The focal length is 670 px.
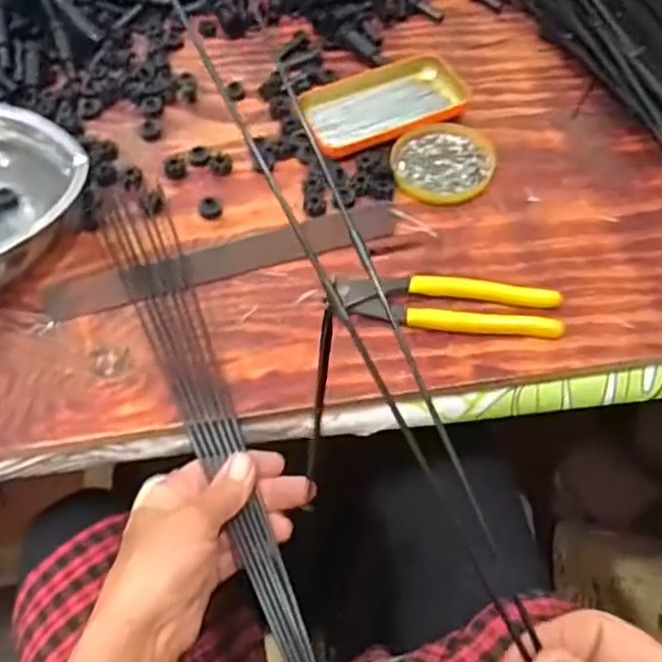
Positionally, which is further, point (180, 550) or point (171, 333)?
point (171, 333)

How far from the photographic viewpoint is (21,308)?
0.502m

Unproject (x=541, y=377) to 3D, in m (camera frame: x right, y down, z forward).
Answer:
(0.145, 0.032, 0.461)

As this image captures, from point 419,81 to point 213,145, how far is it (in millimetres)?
200

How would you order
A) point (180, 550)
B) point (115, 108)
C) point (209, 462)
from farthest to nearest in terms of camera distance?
1. point (115, 108)
2. point (209, 462)
3. point (180, 550)

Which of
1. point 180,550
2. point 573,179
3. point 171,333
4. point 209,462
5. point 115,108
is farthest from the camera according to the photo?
point 115,108

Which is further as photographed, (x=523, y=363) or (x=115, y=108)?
(x=115, y=108)

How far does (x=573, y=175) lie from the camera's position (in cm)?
55.9

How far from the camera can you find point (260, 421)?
451mm

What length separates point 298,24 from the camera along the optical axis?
2.242 ft

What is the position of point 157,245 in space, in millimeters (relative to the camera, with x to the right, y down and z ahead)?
(-131, -64, 506)

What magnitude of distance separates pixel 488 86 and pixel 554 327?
0.274 m

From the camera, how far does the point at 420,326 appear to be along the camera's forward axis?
1.558 ft

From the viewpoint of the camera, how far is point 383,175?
0.555m

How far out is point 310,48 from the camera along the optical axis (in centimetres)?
67.1

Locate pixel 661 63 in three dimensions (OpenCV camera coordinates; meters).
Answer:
(0.292, -0.236, 0.592)

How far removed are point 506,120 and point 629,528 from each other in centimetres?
74.7

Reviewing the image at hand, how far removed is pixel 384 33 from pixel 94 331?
16.57 inches

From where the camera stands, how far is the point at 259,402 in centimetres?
45.4

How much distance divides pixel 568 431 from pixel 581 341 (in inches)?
29.34

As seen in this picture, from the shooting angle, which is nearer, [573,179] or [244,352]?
[244,352]

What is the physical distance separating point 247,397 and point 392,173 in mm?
230

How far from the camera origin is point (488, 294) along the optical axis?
487mm
